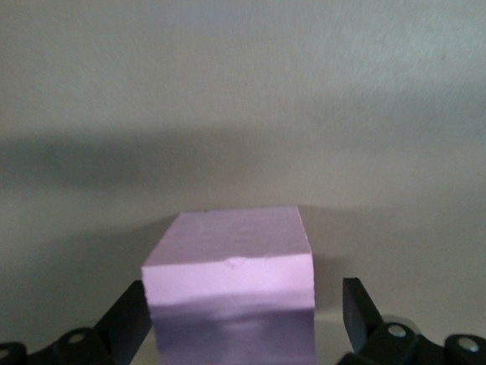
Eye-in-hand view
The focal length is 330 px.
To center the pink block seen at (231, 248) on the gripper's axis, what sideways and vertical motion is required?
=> Left 0.2 inches and up 1.2 inches
